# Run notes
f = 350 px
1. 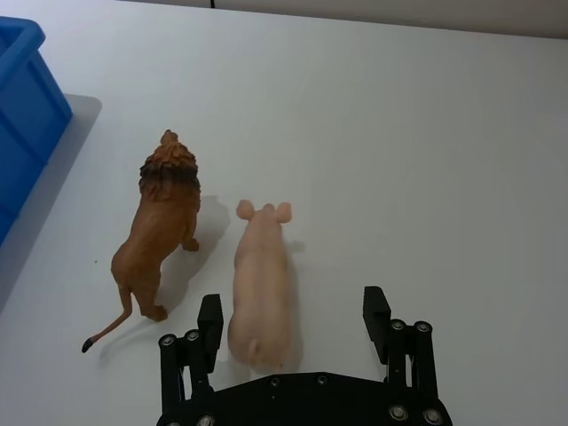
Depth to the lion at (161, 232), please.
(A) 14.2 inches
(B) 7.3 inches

B

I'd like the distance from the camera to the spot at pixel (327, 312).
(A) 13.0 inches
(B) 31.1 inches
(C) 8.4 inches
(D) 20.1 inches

C

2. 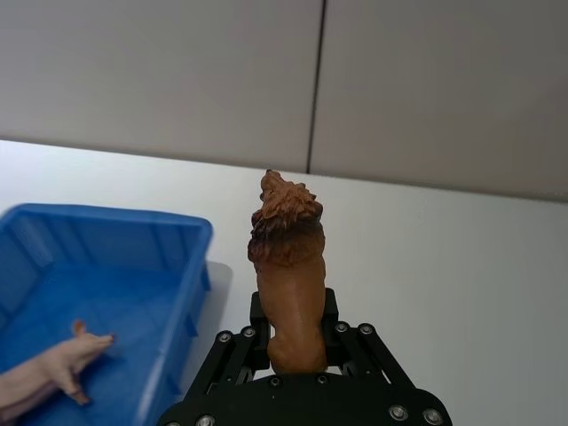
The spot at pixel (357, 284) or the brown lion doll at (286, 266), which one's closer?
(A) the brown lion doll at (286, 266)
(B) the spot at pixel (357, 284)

A

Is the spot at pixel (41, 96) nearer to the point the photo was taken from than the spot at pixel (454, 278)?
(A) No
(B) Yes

A

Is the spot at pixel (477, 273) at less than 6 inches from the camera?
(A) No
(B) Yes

A

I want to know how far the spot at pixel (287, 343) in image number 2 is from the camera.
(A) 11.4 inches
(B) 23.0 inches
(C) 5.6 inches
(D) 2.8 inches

C

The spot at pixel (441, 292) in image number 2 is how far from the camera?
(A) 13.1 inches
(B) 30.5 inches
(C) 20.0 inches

A

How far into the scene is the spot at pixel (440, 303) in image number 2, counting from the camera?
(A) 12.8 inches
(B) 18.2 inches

A

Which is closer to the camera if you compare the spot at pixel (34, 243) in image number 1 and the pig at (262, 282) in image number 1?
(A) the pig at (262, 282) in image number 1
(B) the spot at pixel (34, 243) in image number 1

A

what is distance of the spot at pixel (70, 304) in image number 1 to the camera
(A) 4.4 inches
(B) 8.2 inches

B

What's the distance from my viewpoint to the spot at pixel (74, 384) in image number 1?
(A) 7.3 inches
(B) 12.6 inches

A

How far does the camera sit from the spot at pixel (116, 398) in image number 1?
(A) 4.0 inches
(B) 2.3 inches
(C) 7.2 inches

C

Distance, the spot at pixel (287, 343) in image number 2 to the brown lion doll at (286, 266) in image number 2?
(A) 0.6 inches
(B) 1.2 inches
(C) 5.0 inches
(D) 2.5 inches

B

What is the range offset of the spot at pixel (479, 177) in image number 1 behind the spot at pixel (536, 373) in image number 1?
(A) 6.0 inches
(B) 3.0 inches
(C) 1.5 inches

B

